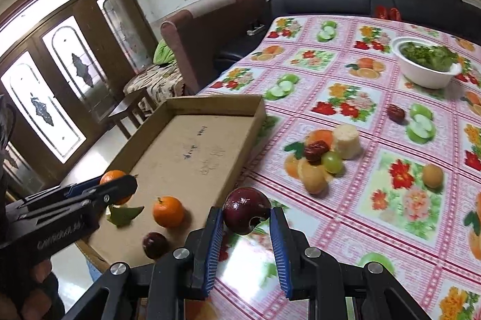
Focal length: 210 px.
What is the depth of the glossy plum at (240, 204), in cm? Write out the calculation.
True size: about 2.5 cm
Endpoints: (230, 192), (257, 225)
Size in the image = sqrt((257 - 230)^2 + (225 - 192)^2) = 43 px
Depth = focal length * true size / size in the image = 210 * 2.5 / 43 = 12.2 cm
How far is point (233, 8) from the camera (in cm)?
131.6
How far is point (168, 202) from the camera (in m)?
0.22
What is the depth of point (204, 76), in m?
1.41
